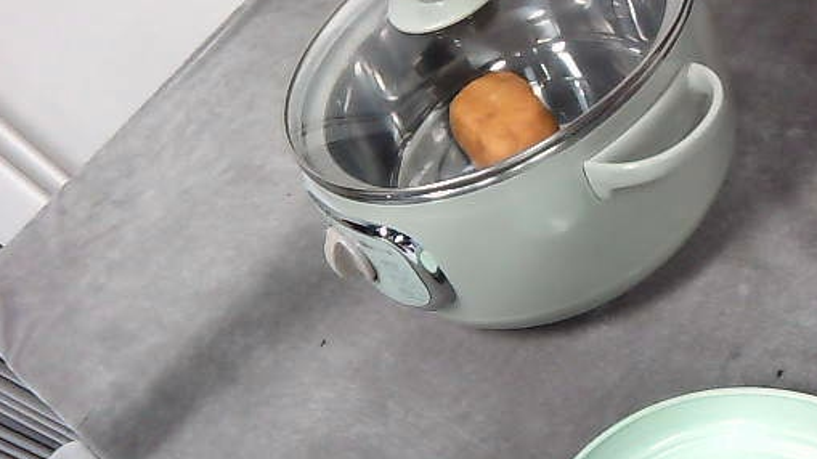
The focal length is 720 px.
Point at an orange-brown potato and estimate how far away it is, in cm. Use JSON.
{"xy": [498, 119], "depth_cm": 41.3}
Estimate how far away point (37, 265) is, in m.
0.730
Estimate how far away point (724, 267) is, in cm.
41.5
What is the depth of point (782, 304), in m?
0.388
